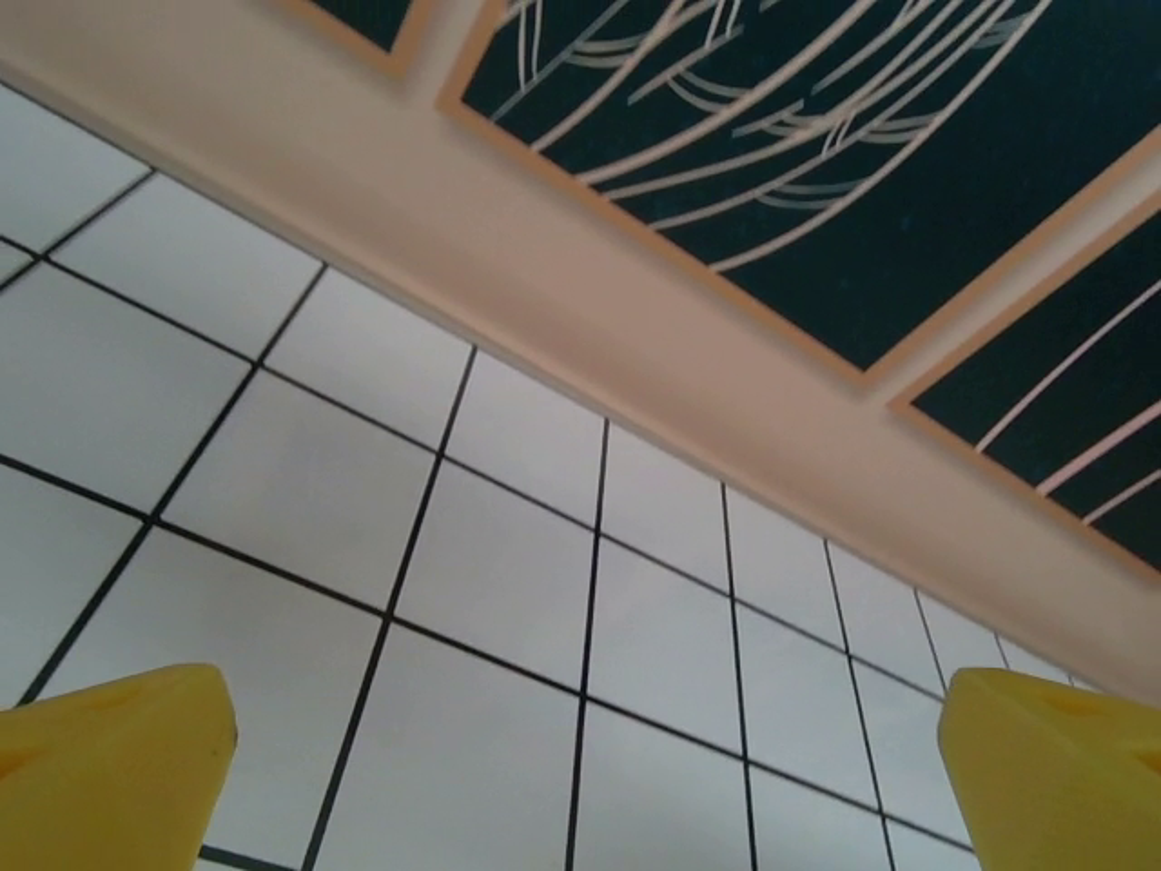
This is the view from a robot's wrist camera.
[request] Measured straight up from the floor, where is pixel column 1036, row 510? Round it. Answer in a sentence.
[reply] Its height is 10 centimeters.
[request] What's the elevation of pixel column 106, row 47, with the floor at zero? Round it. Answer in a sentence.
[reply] It's 3 centimeters up.
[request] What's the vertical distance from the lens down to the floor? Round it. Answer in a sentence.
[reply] It's 27 centimeters up.
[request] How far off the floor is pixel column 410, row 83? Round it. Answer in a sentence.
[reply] Its height is 10 centimeters.
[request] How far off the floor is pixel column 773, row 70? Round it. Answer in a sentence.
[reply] Its height is 22 centimeters.
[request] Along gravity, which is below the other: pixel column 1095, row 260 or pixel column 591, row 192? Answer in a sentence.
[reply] It's pixel column 591, row 192.
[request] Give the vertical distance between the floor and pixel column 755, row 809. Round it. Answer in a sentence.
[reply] It's 0 centimeters up.
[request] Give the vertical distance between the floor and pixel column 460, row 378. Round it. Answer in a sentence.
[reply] Its height is 0 centimeters.
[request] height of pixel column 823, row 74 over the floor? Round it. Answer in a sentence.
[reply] Its height is 23 centimeters.
